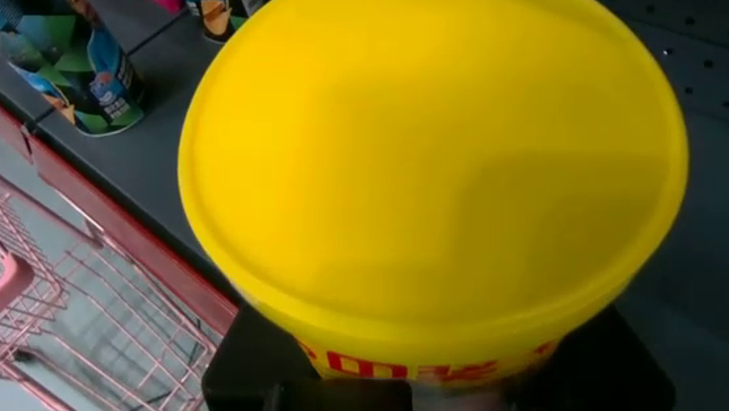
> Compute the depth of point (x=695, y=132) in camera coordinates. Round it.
30 centimeters.
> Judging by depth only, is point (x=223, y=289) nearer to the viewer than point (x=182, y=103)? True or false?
True.
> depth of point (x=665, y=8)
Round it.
27 centimeters.
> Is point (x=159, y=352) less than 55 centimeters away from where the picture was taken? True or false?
False.
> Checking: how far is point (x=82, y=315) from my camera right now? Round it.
125 centimeters.
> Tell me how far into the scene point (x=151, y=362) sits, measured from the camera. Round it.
118 centimeters.
